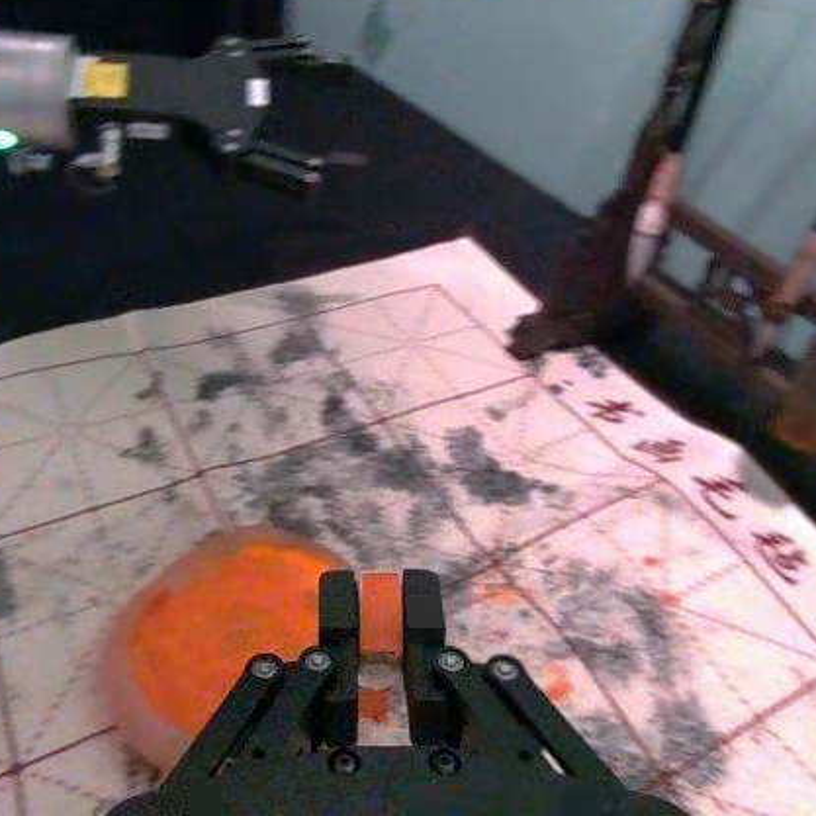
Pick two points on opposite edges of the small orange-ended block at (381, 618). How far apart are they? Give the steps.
Real size: about 1.6 cm
Edge pixels: (381, 574), (381, 656)
Size in the image = 656 - 574 = 82 px
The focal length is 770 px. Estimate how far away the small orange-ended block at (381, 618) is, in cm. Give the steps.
Depth = focal length * real size / size in the image = 770 * 1.6 / 82 = 15.0 cm
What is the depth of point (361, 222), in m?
0.565
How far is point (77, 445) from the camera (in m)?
0.370
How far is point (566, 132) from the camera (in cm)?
59.6
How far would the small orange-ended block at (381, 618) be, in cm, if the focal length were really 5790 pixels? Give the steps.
Depth = focal length * real size / size in the image = 5790 * 1.6 / 82 = 113.0 cm
